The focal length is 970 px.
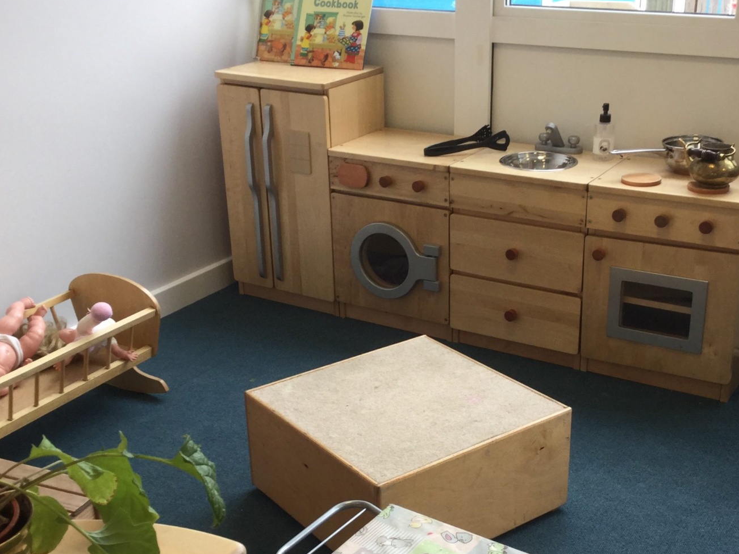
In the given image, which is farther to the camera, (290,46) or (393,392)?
(290,46)

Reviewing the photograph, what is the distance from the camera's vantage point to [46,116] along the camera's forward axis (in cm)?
348

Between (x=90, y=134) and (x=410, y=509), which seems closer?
(x=410, y=509)

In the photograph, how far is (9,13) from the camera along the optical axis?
3.31 m

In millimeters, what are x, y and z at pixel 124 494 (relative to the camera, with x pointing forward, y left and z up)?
(1305, 328, -291)

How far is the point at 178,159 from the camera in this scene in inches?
161

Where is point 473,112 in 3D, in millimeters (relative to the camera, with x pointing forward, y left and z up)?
(3909, -415, 652)

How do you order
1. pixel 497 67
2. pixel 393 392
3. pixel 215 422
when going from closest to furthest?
pixel 393 392 < pixel 215 422 < pixel 497 67

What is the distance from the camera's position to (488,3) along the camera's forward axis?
12.3 feet

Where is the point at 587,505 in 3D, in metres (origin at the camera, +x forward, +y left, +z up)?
(2.67, -0.61, -0.64)

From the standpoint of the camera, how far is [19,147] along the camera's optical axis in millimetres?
3402

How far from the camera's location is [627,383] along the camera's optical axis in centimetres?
338

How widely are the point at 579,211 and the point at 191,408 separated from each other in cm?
147

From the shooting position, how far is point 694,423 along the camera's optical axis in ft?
10.1

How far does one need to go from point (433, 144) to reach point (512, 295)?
0.68m

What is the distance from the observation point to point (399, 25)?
157 inches

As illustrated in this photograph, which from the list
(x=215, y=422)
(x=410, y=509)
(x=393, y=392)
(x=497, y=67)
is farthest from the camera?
(x=497, y=67)

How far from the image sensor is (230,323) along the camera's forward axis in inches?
157

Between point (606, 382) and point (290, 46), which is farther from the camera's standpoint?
point (290, 46)

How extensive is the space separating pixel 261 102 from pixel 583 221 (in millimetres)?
1397

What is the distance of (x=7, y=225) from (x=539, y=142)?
1.92m

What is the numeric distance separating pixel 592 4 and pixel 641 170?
674 millimetres

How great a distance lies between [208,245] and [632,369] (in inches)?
76.1
